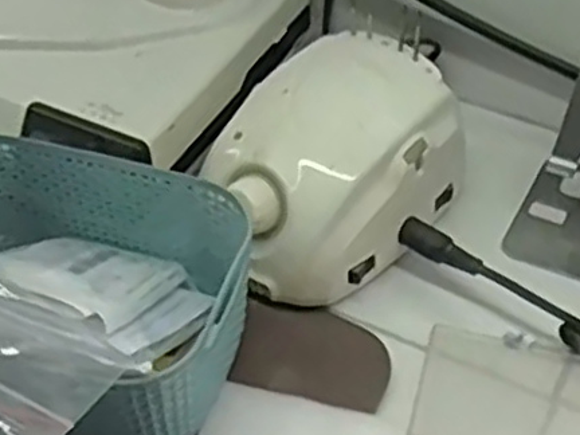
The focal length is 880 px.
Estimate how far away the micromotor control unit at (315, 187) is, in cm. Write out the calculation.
Endpoints: (449, 87), (251, 288)
Actual size ≈ 15.2 cm
Apparent size = √((449 − 251)² + (288 − 87)²) = 282 px
Depth = focal length × actual size ÷ apparent size = 880 × 15.2 ÷ 282 = 47.4 cm
